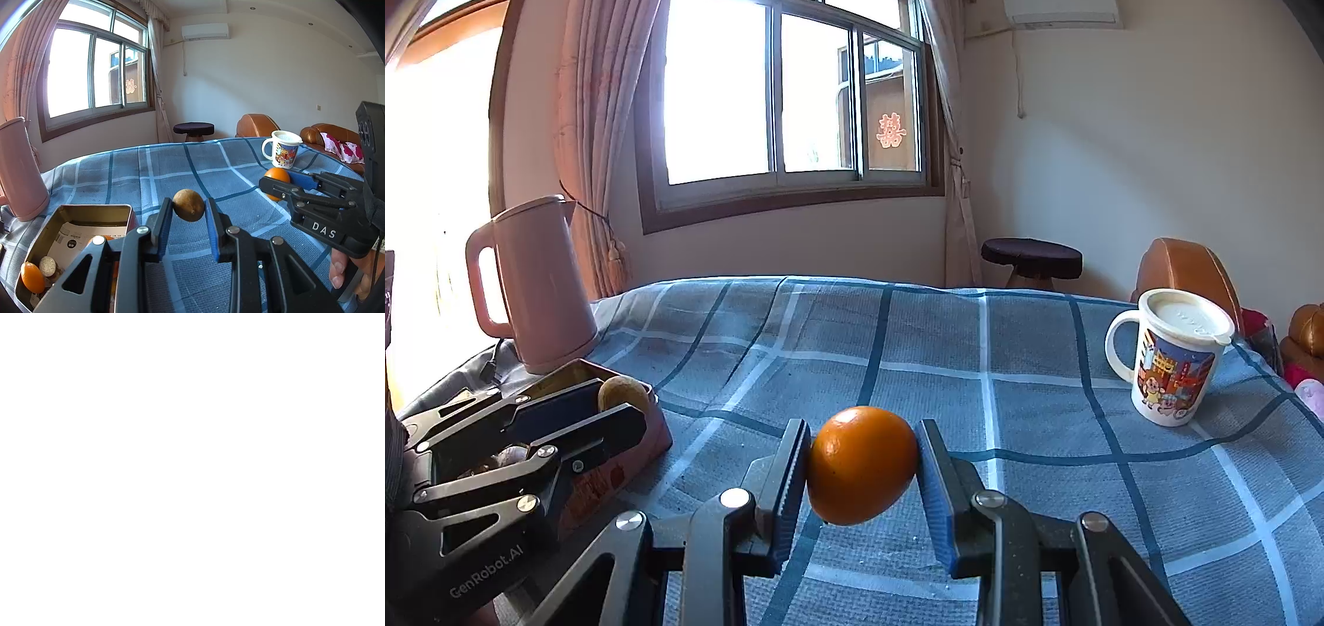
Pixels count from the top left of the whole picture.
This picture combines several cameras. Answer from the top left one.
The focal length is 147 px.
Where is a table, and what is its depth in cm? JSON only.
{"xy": [168, 168], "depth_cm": 35.6}
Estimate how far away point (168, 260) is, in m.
0.153
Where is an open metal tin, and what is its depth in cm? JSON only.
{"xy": [72, 212], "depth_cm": 18.0}
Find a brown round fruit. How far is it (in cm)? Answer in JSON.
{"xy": [189, 205], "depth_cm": 11.2}
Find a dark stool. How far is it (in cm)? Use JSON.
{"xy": [194, 129], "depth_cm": 198.0}
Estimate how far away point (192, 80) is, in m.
2.195
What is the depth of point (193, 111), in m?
2.420
